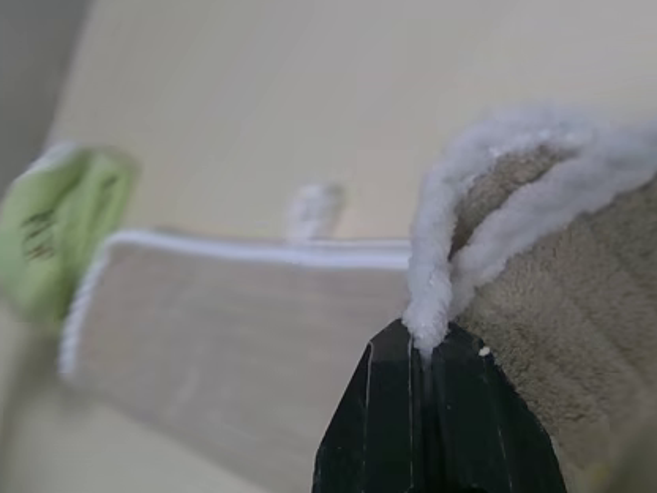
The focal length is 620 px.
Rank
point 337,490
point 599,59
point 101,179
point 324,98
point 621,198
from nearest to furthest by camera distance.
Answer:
point 337,490 < point 621,198 < point 599,59 < point 324,98 < point 101,179

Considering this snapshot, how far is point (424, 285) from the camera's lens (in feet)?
0.387

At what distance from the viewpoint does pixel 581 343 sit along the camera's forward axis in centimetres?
12.7

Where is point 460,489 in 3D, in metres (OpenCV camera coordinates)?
(0.017, 0.031, 0.078)

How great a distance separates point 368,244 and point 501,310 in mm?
134

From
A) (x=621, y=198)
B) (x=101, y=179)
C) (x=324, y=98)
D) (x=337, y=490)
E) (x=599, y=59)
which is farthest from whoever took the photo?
(x=101, y=179)

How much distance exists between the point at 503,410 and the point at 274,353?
0.619 feet

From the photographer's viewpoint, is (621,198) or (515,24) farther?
(515,24)

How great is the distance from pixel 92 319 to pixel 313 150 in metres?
0.190

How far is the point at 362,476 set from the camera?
0.266ft

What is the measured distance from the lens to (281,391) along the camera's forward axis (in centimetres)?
25.9

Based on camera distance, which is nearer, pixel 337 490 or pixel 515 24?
pixel 337 490

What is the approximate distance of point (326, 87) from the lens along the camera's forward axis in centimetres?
33.0

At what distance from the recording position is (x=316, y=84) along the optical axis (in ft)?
1.105

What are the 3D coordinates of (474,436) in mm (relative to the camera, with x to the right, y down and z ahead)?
(20, 27, 84)

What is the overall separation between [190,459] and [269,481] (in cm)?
5.9

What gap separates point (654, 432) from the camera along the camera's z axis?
0.163 meters

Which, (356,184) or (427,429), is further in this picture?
(356,184)

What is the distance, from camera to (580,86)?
223mm

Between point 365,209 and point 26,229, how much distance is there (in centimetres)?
35.3

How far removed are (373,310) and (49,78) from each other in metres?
0.749

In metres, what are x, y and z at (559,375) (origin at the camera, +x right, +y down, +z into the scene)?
(0.049, 0.027, 0.127)

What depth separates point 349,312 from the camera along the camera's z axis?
24.5 centimetres
